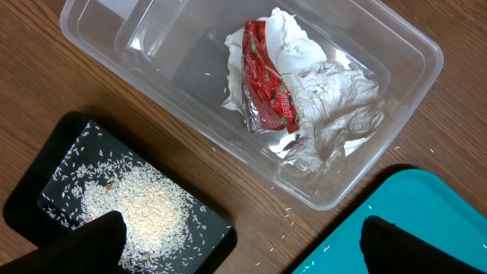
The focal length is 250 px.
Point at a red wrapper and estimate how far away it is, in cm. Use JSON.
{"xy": [271, 113], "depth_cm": 27.9}
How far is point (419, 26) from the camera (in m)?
0.311
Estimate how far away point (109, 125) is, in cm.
34.2
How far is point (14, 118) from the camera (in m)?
0.346
